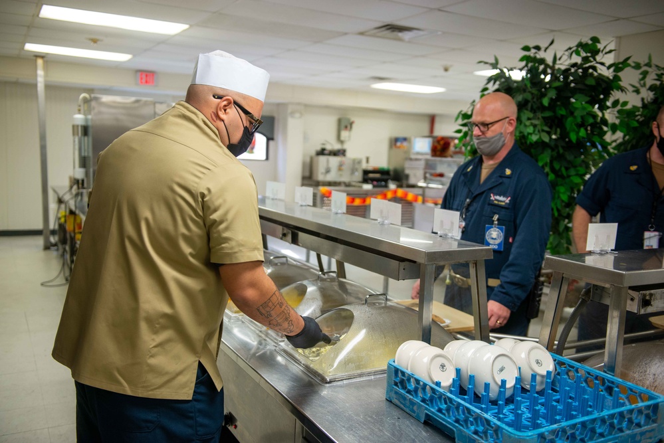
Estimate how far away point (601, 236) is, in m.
1.76
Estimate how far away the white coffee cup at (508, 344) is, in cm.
146.3
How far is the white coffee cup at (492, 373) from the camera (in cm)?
130.9
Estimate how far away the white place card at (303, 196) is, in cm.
271.9
